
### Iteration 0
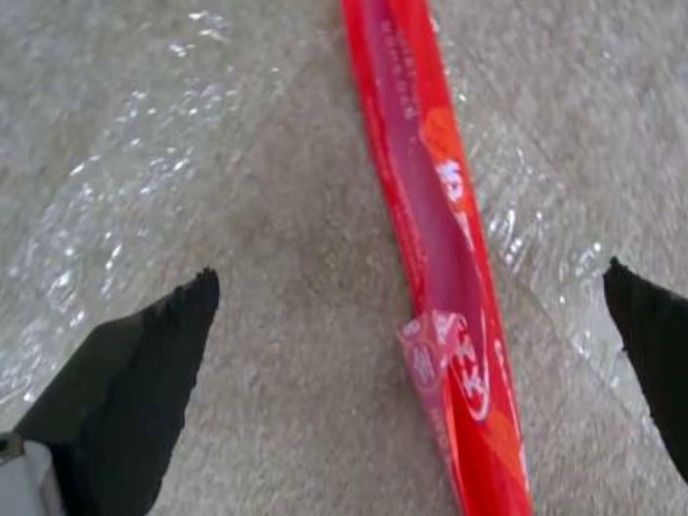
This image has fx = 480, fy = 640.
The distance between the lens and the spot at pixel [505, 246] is 0.213 m.
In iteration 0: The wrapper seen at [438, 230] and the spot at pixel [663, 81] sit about 0.143 m from each other.

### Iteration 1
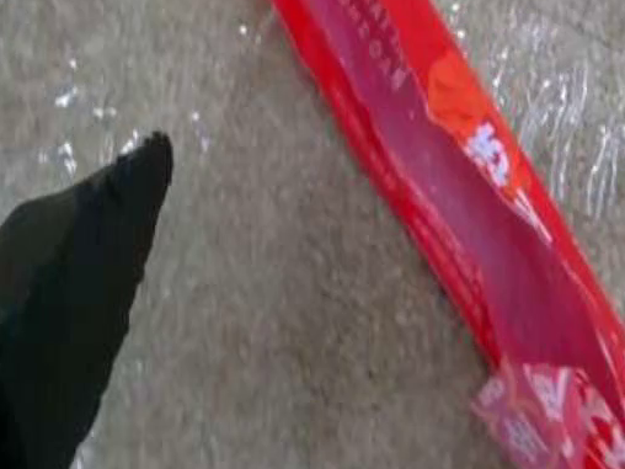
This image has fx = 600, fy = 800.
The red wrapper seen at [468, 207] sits 0.155 m from the camera.
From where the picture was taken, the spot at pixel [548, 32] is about 0.180 m away.
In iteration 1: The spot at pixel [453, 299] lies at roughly 0.165 m from the camera.

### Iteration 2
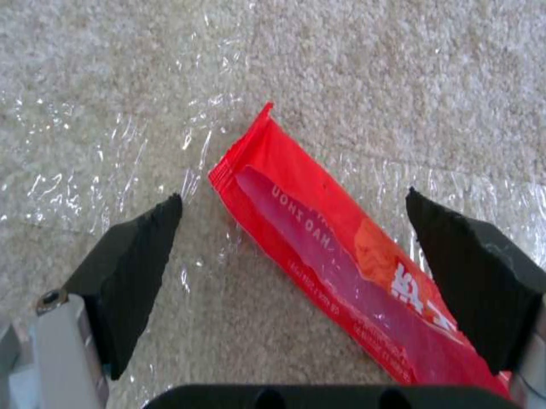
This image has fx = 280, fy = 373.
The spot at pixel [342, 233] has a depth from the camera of 0.109 m.
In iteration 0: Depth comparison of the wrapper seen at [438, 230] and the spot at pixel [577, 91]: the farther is the spot at pixel [577, 91].

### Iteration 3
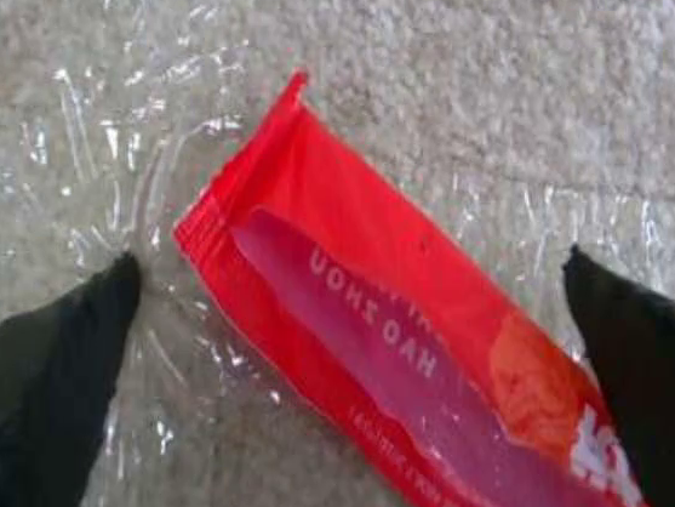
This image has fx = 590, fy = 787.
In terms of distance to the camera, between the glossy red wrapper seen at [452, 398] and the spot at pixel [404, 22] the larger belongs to the spot at pixel [404, 22].

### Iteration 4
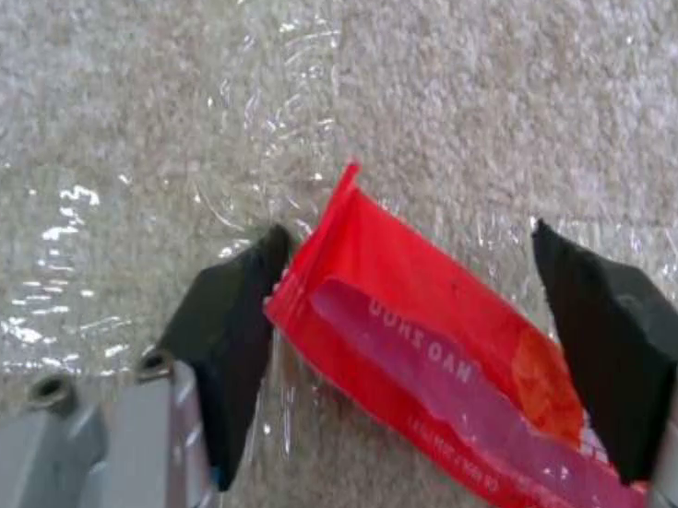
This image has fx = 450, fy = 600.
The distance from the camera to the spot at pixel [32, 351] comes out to 0.122 m.
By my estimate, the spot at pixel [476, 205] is 0.135 m from the camera.
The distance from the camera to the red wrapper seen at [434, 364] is 0.113 m.

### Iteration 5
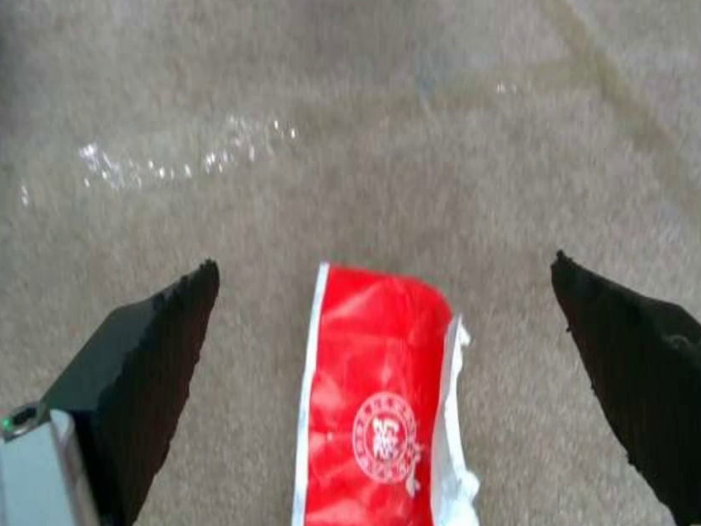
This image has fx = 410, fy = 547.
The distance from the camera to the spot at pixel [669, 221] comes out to 0.370 m.
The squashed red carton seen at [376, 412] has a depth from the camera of 0.247 m.
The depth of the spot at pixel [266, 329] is 0.279 m.
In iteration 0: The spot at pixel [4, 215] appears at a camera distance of 0.184 m.
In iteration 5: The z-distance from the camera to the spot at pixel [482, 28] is 0.454 m.
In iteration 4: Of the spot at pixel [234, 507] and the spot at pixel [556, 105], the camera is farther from the spot at pixel [556, 105].
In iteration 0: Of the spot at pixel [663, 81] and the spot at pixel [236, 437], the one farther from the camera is the spot at pixel [663, 81].
